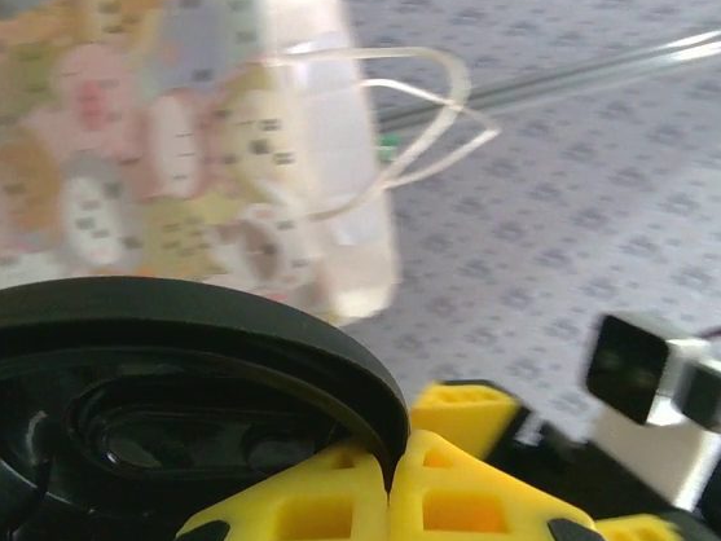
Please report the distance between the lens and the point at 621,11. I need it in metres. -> roughly 0.723 metres
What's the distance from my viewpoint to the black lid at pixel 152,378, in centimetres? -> roughly 9.1 centimetres
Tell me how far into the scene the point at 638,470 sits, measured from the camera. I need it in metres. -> roughly 0.216 metres
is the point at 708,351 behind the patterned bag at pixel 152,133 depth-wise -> no
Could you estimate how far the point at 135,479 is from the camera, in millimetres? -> roughly 105 millimetres
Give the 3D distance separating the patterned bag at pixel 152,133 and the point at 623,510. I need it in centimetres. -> roughly 28.2 centimetres
